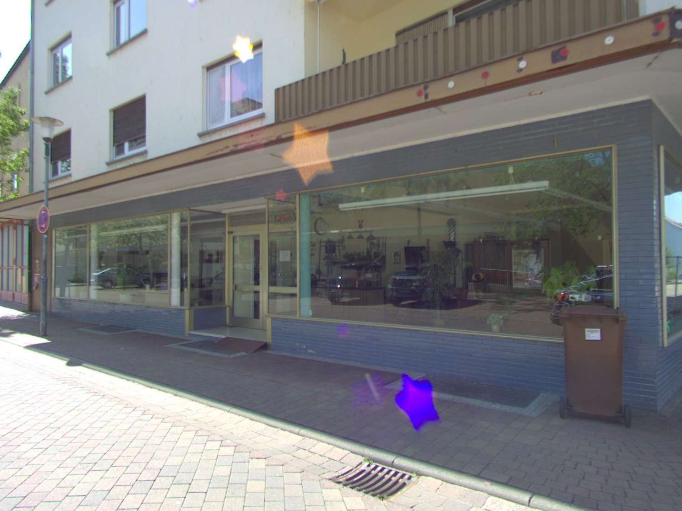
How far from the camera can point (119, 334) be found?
9915 millimetres

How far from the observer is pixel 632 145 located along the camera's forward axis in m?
4.96

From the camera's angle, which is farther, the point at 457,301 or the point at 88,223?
the point at 88,223

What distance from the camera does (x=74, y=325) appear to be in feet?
37.0

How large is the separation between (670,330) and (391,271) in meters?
7.88

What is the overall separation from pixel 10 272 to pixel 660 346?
22.8 metres

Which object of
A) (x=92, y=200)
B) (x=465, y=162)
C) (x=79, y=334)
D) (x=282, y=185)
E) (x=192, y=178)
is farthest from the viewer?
(x=92, y=200)

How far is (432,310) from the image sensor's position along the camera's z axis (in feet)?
38.5

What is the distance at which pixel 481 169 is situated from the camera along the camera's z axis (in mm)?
6141

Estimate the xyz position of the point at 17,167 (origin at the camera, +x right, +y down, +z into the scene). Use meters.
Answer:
(-11.75, -3.12, 15.80)

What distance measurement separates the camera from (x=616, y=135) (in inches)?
200

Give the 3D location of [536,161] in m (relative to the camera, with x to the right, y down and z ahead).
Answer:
(2.36, -1.11, 5.74)

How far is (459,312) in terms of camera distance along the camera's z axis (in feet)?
32.5

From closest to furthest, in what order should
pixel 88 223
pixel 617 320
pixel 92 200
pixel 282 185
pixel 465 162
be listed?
pixel 617 320 → pixel 465 162 → pixel 282 185 → pixel 92 200 → pixel 88 223

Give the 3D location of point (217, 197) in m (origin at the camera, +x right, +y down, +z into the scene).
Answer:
(-2.44, -1.12, 8.88)

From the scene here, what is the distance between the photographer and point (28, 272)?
16.9 m

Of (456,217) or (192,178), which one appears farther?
(456,217)

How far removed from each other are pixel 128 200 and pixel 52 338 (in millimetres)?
3558

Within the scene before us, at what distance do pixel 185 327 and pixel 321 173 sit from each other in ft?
15.1

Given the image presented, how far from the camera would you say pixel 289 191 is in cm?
775

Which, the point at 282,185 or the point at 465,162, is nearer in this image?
the point at 465,162

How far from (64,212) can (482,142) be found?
12.3m

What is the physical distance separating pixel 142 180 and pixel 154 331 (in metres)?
3.49
